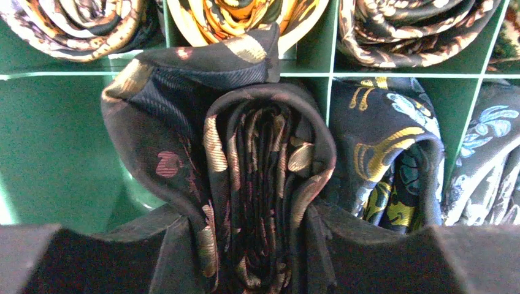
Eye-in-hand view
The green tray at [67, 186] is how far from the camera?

Approximately 15.1 centimetres

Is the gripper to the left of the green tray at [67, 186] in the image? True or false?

False

